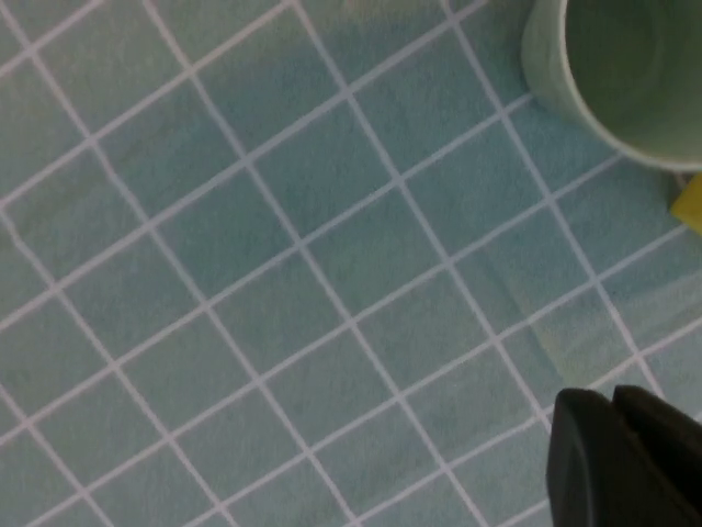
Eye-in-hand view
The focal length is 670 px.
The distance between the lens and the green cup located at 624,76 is 10 inches.
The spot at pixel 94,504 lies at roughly 12 inches from the camera.
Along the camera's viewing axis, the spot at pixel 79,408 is 12 inches out.
